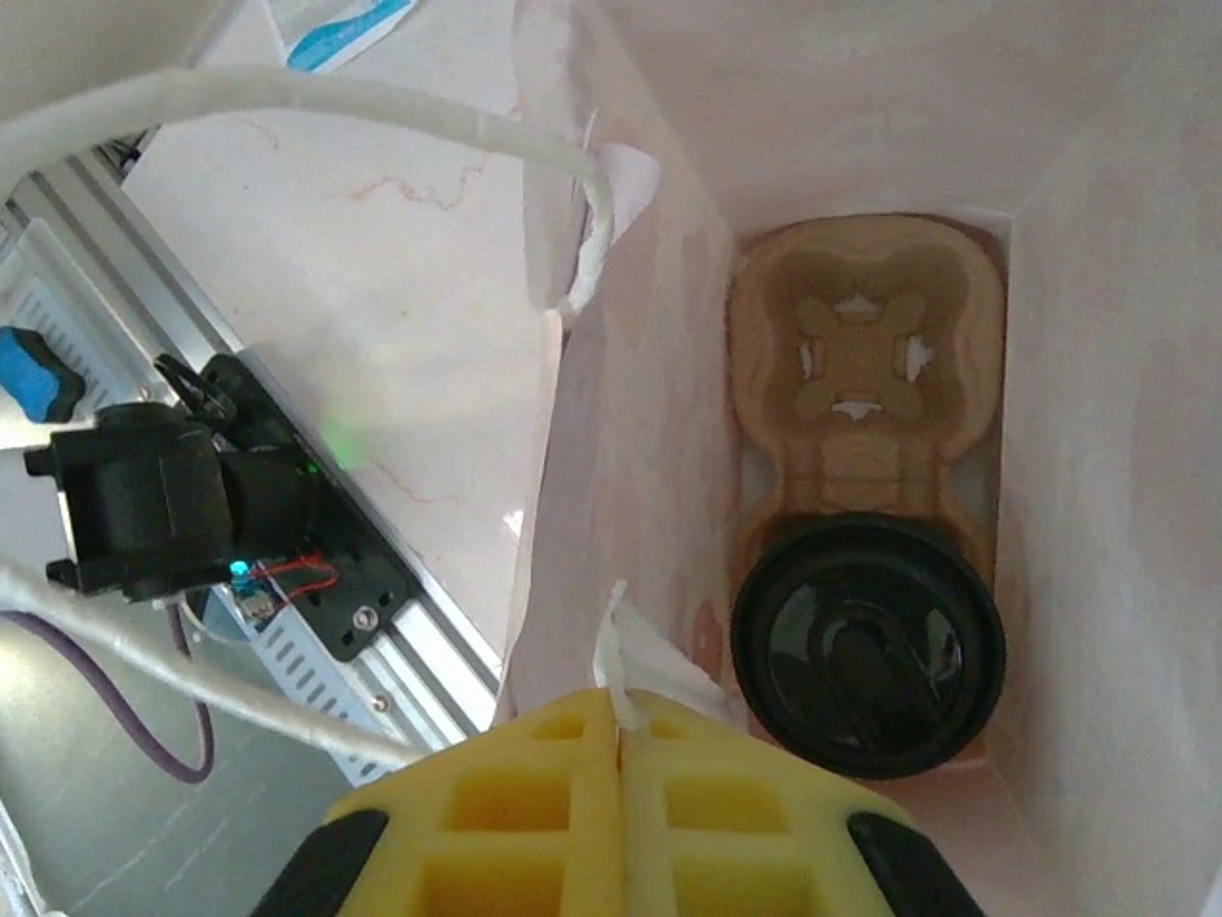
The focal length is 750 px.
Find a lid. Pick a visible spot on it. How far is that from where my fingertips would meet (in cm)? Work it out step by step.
Where the fingertips would meet: at (618, 726), depth ≈ 9.4 cm
Lid: at (867, 644), depth ≈ 23.9 cm
Ahead = object depth − fingertip depth = 23.9 − 9.4 = 14.5 cm
Right of the fingertips ≈ 8.2 cm
Down from the fingertips ≈ 2.6 cm
Distance = √(ahead² + right² + down²) = √(14.5² + 8.2² + 2.6²) = 16.9 cm
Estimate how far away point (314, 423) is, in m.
0.45
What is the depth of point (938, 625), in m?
0.23
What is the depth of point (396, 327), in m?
0.43
